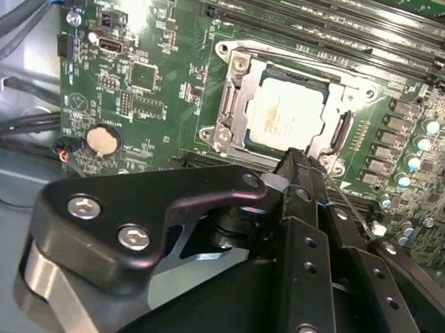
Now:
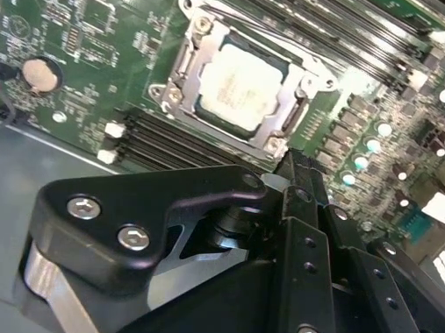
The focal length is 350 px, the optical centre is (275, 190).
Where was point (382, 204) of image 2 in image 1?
[441, 199]
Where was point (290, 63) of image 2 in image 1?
[329, 83]
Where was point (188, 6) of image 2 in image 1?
[224, 51]
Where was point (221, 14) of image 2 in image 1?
[256, 52]
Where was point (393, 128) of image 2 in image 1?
[441, 123]
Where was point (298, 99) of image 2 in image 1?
[342, 115]
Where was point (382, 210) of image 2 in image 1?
[442, 205]
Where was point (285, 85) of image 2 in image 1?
[328, 104]
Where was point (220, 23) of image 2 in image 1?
[257, 60]
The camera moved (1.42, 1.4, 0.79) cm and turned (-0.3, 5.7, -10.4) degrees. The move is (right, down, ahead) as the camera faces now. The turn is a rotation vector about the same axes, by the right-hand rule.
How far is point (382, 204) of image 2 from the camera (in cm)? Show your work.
Match in image 1: (441, 199)
Lens distortion: small
Corrected for the turn = (441, 199) rotated by (0.3, -5.7, 10.4) degrees = (396, 222)
Shift in y = 222 - 204 = 18 px
Pixels from centre = 222 - 190 = 32 px
Depth = (focal length * move down - pixels from centre * move ahead) / shift = (350 * 1.4 - 32 * 0.79) / 18 = (490 - 25.28) / 18 = 464.72 / 18 = 25.8 cm
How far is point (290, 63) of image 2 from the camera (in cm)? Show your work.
Match in image 1: (329, 83)
Lens distortion: small
Corrected for the turn = (329, 83) rotated by (0.3, -5.7, 10.4) degrees = (312, 91)
Shift in y = 91 - 63 = 28 px
Pixels from centre = 91 - 190 = -99 px
Depth = (focal length * move down - pixels from centre * move ahead) / shift = (350 * 1.4 - (-99) * 0.79) / 28 = (490 - (-78.21)) / 28 = 568.21 / 28 = 20.3 cm
